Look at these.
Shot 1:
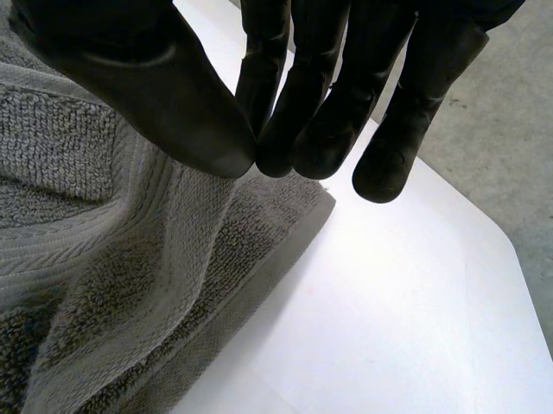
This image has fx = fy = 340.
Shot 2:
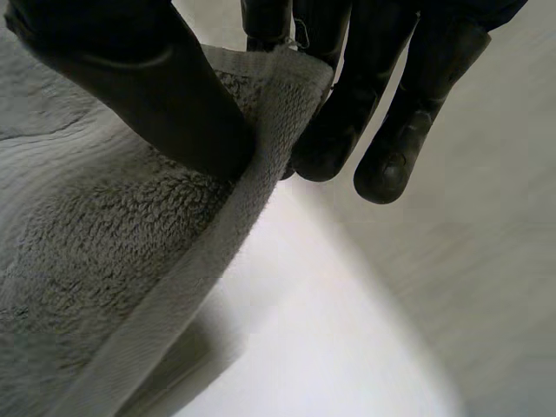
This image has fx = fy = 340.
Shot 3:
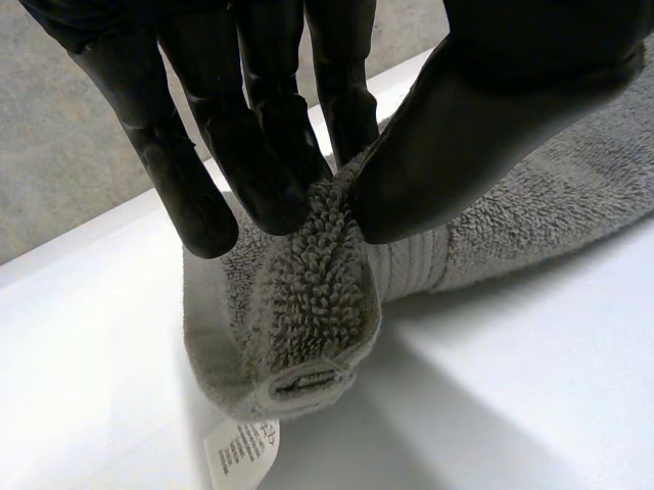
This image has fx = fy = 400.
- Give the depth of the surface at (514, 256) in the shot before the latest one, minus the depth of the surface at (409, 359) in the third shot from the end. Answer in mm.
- 256 mm
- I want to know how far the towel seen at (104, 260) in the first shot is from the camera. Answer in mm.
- approx. 152 mm
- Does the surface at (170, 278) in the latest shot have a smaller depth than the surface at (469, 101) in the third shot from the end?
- yes
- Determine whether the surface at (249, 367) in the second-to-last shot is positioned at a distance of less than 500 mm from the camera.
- yes
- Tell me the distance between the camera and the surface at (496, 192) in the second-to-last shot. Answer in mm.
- approx. 495 mm
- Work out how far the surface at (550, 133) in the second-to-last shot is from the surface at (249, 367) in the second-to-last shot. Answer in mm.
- approx. 486 mm
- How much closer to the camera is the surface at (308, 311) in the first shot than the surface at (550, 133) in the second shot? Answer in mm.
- 242 mm
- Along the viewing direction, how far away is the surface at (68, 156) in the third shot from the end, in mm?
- approx. 170 mm
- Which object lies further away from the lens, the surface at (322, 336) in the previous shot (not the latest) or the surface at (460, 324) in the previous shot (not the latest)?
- the surface at (460, 324) in the previous shot (not the latest)
